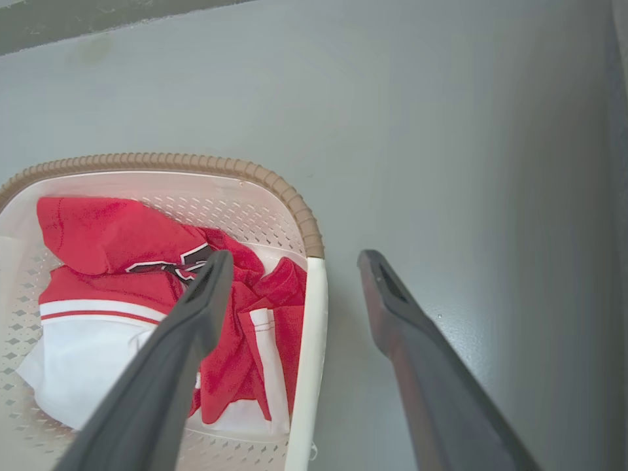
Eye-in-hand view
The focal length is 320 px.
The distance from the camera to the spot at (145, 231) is 0.262 meters.
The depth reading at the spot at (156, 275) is 0.275 meters.
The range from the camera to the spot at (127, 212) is 0.256 meters.
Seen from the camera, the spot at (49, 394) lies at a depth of 0.244 meters.
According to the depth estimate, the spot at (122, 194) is 0.256 meters from the camera.
